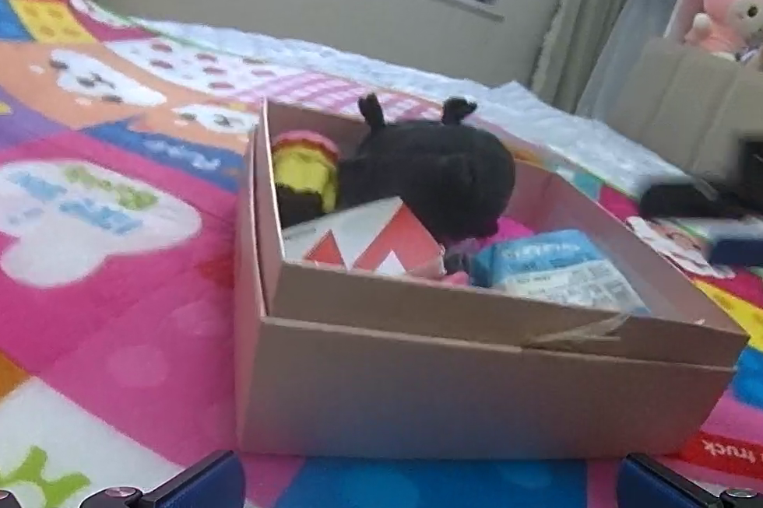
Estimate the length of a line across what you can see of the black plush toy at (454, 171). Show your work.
Real size ≈ 8.2 cm
Opposite edges: (361, 142), (512, 190)
Size in pixels = √((512 − 361)² + (190 − 142)²) = 158 px
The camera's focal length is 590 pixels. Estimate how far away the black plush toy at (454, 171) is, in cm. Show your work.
Distance from the camera = focal length × real size / size in pixels = 590 × 8.2 / 158 = 30.6 cm
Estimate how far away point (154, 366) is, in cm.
18.7
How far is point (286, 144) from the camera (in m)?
0.281
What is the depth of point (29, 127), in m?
0.330
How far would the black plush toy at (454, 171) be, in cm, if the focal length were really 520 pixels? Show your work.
Distance from the camera = focal length × real size / size in pixels = 520 × 8.2 / 158 = 27.0 cm
